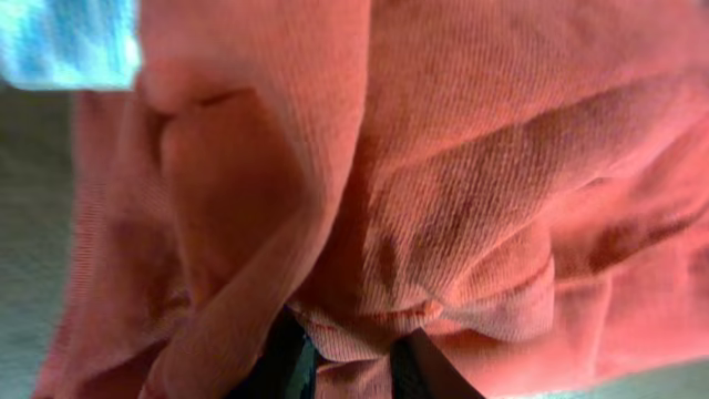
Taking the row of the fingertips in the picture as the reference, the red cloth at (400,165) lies above it.
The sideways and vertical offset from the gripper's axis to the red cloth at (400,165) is 1.0 cm right and 4.6 cm up.
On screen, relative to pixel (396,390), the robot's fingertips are higher.
